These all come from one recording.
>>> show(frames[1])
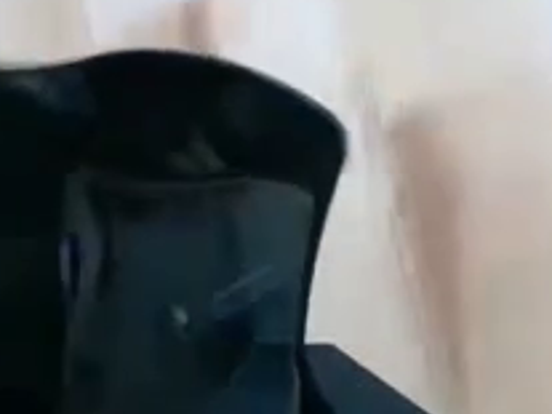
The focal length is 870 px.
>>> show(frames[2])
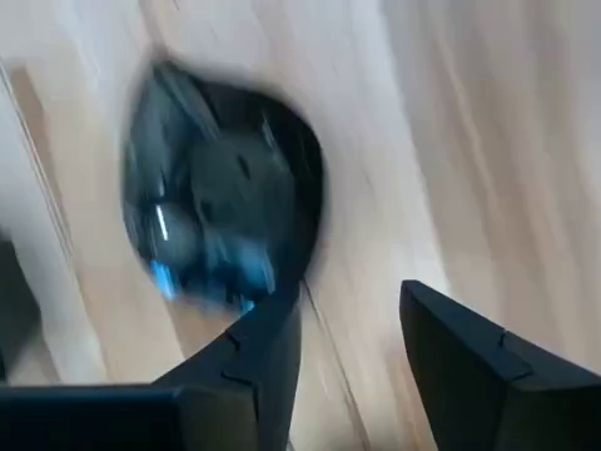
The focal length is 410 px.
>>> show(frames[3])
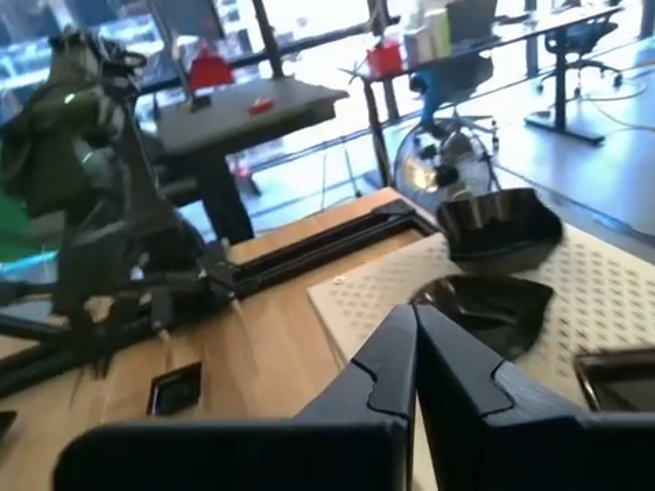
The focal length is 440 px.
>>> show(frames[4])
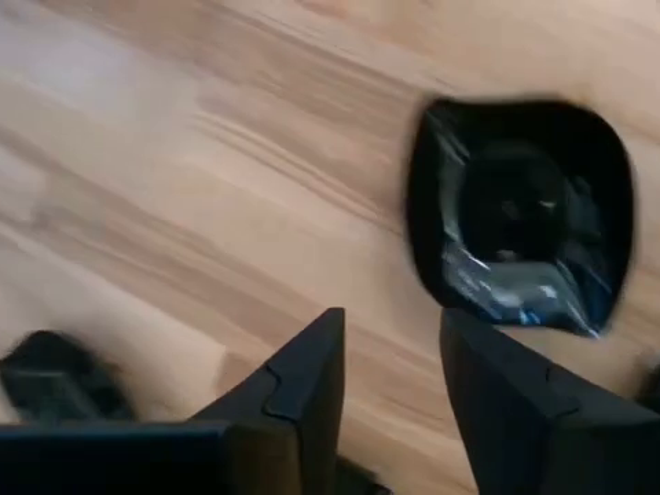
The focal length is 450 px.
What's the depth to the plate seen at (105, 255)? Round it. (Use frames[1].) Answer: 6 inches.
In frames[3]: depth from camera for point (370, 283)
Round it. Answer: 15 inches, roughly.
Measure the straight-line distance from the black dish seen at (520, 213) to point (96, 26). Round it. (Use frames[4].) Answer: Around 9 inches, point to point.
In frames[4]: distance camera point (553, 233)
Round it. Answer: Maybe 7 inches.
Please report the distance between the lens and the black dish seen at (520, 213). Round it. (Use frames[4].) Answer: Roughly 7 inches from the viewpoint.
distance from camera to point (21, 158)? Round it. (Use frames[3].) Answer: That's 15 inches.
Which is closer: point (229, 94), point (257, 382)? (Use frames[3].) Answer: Point (257, 382) is nearer.
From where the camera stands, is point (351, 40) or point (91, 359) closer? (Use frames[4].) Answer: Point (351, 40), I think.
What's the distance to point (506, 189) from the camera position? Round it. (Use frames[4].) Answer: 7 inches from the camera.
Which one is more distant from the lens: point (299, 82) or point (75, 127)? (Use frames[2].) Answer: Point (75, 127) sits farther back.
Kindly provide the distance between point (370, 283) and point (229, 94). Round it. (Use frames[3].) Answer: approx 48 inches
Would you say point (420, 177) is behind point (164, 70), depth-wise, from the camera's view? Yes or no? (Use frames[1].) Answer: Yes
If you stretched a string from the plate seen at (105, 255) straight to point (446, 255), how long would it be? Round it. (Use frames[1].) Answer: Close to 4 inches.
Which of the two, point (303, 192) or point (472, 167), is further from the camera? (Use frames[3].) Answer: Farther: point (303, 192)
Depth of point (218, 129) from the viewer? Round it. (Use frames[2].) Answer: Point (218, 129) sits about 6 inches away.
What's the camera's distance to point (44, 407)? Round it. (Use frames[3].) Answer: Close to 24 inches.
